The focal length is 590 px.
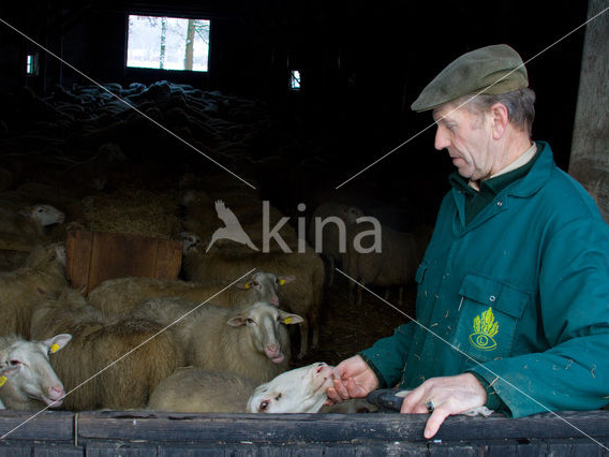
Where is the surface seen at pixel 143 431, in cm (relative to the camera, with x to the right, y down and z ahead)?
(-37, 47, 135)

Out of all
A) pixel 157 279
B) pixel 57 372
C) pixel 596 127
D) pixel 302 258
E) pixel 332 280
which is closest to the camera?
pixel 596 127

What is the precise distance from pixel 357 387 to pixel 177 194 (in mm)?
7389

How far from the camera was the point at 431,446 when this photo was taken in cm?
138

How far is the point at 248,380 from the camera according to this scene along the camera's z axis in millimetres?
3657

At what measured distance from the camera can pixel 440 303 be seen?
6.19ft

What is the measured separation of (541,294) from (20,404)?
3.12 m

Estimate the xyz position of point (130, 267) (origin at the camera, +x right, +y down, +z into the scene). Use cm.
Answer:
(-164, 37, 549)

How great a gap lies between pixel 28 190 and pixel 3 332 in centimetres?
446

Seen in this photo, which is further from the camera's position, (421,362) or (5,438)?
(421,362)

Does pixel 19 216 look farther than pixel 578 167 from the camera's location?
Yes

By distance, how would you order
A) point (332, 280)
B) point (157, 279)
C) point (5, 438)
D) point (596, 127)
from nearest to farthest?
1. point (5, 438)
2. point (596, 127)
3. point (157, 279)
4. point (332, 280)

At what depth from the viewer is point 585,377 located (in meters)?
1.40

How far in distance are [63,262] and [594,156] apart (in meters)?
4.63

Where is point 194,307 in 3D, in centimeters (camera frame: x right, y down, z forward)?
(-91, 66, 486)

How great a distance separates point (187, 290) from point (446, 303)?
12.4 feet

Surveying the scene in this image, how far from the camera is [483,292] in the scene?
172 centimetres

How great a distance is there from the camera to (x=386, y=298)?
8456 mm

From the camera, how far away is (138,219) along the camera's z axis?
7147mm

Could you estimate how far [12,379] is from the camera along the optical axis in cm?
343

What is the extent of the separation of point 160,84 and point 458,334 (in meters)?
31.0

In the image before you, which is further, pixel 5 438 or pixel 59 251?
pixel 59 251

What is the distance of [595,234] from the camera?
152 cm
